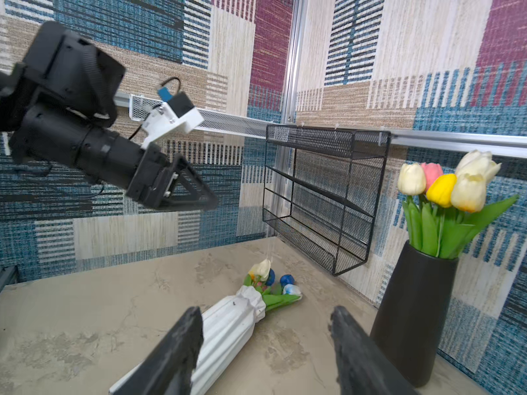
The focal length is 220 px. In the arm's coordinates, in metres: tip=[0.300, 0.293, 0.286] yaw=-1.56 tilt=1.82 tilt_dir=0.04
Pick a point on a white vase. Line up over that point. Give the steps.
White vase: pixel (227, 328)
Going straight down, the gripper lands: below the image
Error right in the image: about -0.032 m
Error up in the image: about 0.214 m
Image right, in the arm's axes = (cos(yaw), sin(yaw)) = (cos(-1.56), sin(-1.56)) = (0.011, -1.000)
Image up, in the arm's axes = (-sin(yaw), cos(yaw)) = (1.000, 0.011)
Move = error right * image right + error up * image up = -0.032 * (0.011, -1.000) + 0.214 * (1.000, 0.011) = (0.214, 0.034) m
Target = tip + move = (0.300, 0.293) + (0.214, 0.034) = (0.514, 0.327) m
Distance to move = sqrt(0.214^2 + 0.034^2) = 0.217 m
Lined up before the move (within 0.02 m)? 0.217 >= 0.02, so no
